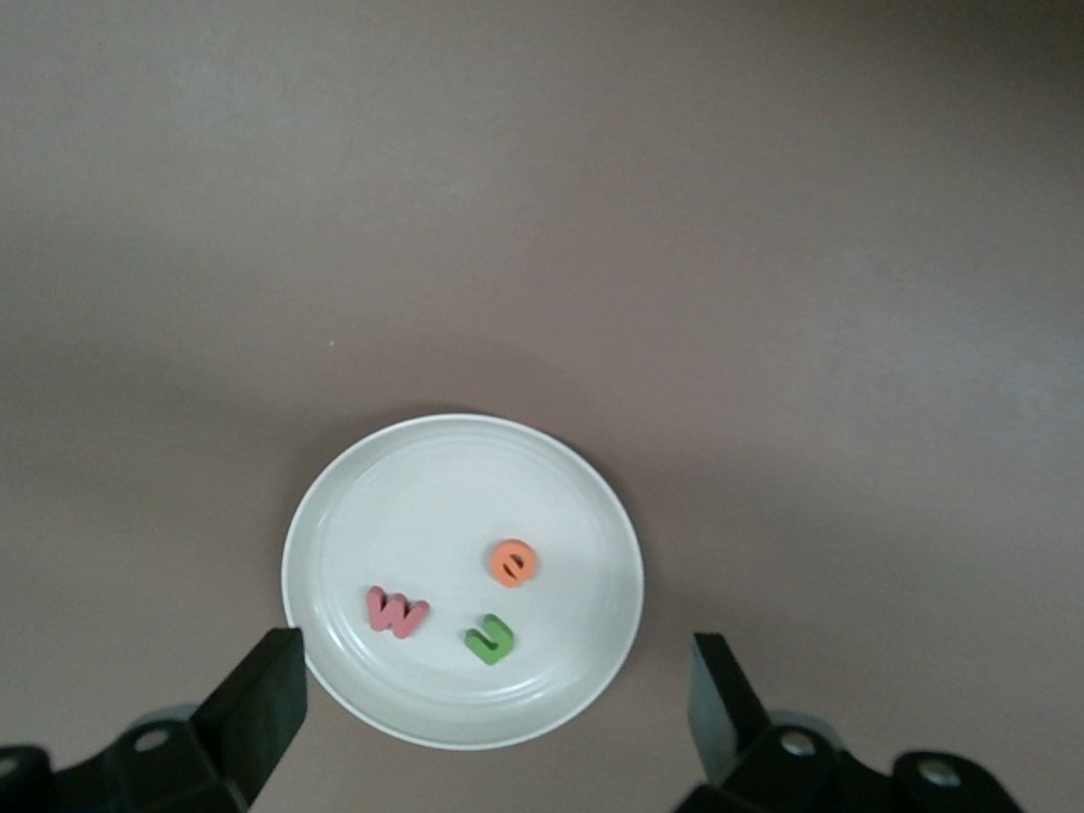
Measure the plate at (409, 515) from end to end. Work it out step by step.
Real span ≈ 19.9 cm
Endpoints: (283, 582), (642, 582)
Apparent span = 642 - 283 = 359 px
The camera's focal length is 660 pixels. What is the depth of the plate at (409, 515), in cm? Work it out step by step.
Distance = focal length × real span / apparent span = 660 × 19.9 / 359 = 36.6 cm
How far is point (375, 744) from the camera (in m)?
0.408
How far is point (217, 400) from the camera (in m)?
0.369
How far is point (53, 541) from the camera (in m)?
0.384
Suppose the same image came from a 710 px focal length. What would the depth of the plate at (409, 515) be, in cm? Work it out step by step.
Distance = focal length × real span / apparent span = 710 × 19.9 / 359 = 39.4 cm
